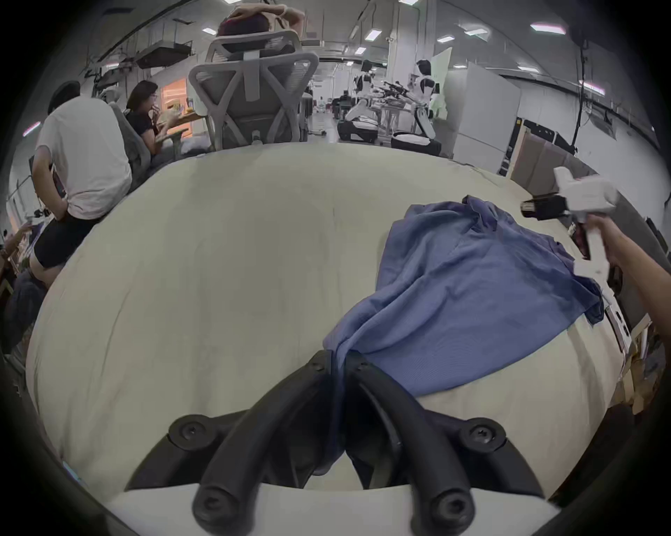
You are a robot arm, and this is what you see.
**Question:** How far off is the surface at (286, 125) from whoever took this picture (m)?
**Answer:** Approx. 0.818 metres

**Question:** closer one? the surface at (246, 171) / the surface at (466, 403)
**Answer:** The surface at (466, 403)

**Question:** What is the direct line distance between the surface at (488, 389) and the surface at (466, 403) (m)?
**Answer:** Approx. 0.033 metres

**Question:** how far the surface at (191, 176) from the surface at (246, 171)
(Unit: m)
**Answer:** Approx. 0.230 metres

**Question:** The surface at (259, 387) from the surface at (286, 125), distance (m)?
**Answer:** Approx. 1.082 metres

**Question:** Compare the surface at (488, 389) with the surface at (191, 176): which one is closer to the camera?
**Answer:** The surface at (488, 389)

**Question:** Depth of the surface at (257, 384) from the viewer (m)?
**Answer:** Approx. 0.145 metres

**Question:** depth of the surface at (259, 387)
(Unit: m)
**Answer:** Approx. 0.143 metres

